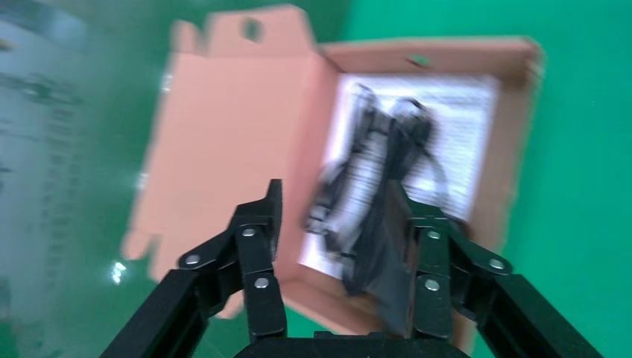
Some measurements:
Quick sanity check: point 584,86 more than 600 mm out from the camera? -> no
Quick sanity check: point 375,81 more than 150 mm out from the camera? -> yes
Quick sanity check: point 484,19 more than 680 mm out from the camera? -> no
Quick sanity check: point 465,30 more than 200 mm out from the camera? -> yes
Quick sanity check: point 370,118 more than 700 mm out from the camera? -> no
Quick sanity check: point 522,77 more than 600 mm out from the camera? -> no
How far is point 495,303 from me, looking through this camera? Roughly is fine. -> 101 mm
